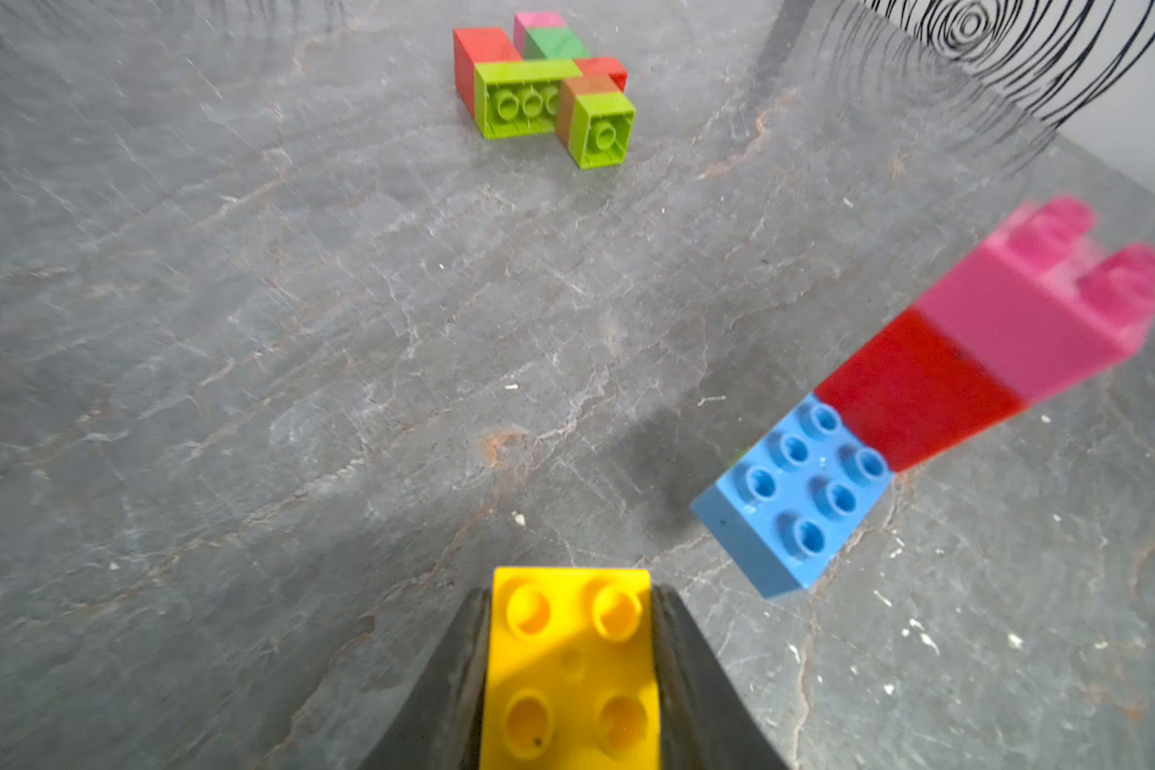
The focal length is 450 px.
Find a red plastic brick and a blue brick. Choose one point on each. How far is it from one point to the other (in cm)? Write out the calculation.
Red plastic brick: at (912, 393), depth: about 11.7 cm
Blue brick: at (788, 503), depth: about 12.1 cm
Gap across the image: about 4.1 cm
Depth gap = 12.1 - 11.7 = 0.4 cm
Distance = sqrt(gap across the image^2 + depth gap^2) = sqrt(4.1^2 + 0.4^2) = 4.1 cm
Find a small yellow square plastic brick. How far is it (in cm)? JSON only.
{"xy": [598, 677], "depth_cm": 7.0}
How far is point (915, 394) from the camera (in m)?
0.12
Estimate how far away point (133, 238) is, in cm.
19.7
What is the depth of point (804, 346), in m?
0.23
